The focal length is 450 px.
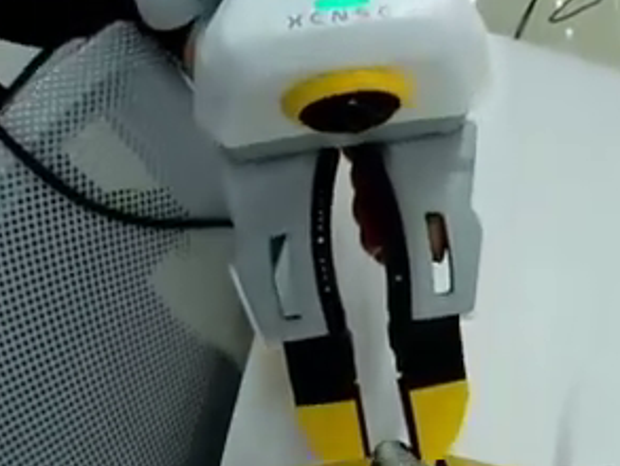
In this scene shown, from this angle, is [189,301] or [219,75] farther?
[189,301]

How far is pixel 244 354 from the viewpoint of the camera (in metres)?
0.289

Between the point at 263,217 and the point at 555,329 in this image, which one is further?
the point at 555,329

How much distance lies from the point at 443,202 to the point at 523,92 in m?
0.314

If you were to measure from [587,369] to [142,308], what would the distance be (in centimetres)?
26.8

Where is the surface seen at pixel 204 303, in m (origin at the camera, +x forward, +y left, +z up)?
(0.259, 0.064, -0.041)

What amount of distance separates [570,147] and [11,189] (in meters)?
0.399

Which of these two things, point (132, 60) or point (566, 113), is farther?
point (566, 113)

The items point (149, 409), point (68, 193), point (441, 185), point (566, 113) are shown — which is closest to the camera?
point (441, 185)

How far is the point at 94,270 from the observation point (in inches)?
7.79

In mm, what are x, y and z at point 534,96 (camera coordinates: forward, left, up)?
(376, -208, 135)

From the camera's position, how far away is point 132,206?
0.213 metres

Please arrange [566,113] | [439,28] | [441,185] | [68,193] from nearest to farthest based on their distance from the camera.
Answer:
[439,28], [441,185], [68,193], [566,113]

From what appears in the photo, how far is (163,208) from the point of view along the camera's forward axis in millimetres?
228

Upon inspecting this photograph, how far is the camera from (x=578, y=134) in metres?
0.348

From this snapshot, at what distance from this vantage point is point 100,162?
0.644 feet

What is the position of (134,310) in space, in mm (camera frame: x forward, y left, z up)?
(219, 92, -38)

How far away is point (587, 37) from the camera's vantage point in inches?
34.90

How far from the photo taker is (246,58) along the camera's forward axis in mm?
78

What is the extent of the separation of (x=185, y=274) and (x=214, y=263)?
2.2 centimetres

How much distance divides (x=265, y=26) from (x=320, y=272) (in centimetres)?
8.6

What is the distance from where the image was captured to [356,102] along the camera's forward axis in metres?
0.087

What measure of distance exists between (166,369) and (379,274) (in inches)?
5.74
